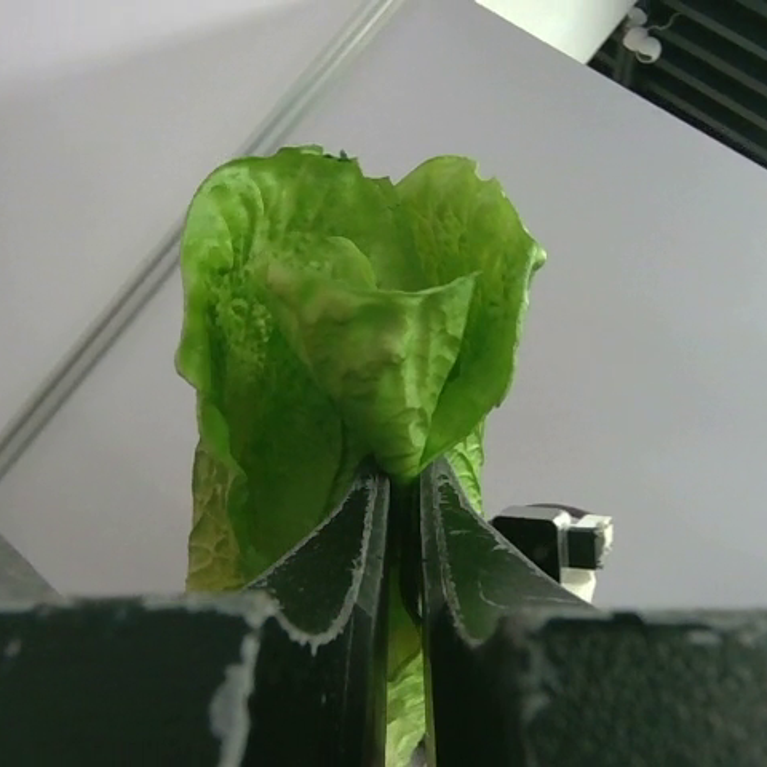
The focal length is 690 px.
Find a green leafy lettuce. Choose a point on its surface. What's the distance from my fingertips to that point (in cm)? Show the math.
Where the fingertips would meet: pixel (406, 472), depth ≈ 14.9 cm
Green leafy lettuce: pixel (360, 275), depth ≈ 13.0 cm
Forward = object depth − fingertip depth = 13.0 − 14.9 = -1.9 cm
Right of the fingertips ≈ -0.8 cm
Down from the fingertips ≈ -3.9 cm
Total distance = √(forward² + right² + down²) = √((-1.9)² + (-0.8)² + (-3.9)²) = 4.4 cm
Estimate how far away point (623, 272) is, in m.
0.82
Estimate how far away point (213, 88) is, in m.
0.82
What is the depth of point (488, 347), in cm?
13.4
